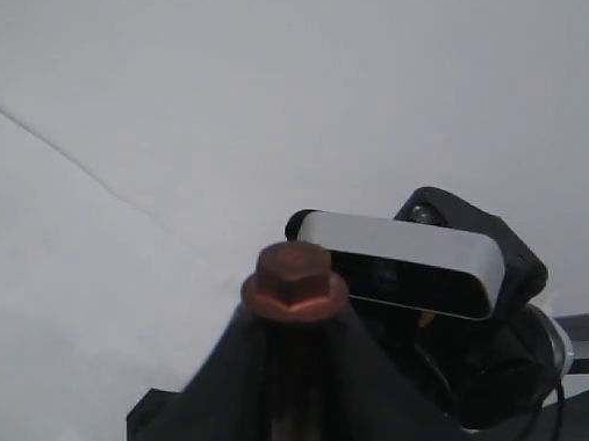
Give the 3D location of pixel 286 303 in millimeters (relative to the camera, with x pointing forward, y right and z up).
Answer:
(102, -1, -15)

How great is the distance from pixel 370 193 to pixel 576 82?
0.239 m

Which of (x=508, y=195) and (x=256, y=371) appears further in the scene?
(x=508, y=195)

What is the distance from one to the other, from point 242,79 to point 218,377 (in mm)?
592

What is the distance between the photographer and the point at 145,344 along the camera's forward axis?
57.9 cm

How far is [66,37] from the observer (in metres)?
0.656

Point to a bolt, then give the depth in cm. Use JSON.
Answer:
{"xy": [294, 283], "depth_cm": 10.0}

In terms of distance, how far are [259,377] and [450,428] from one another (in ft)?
0.094

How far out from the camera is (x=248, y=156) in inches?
27.01

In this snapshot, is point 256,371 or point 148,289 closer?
point 256,371

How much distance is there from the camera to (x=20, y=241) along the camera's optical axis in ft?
1.852

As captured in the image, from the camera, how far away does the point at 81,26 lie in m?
0.647

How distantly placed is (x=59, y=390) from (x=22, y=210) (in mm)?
211

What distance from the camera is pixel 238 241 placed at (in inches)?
29.06

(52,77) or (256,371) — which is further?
(52,77)

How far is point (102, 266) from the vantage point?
617 mm

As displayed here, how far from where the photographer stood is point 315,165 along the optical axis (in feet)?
2.220

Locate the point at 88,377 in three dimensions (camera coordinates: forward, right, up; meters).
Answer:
(0.506, -0.178, -0.135)
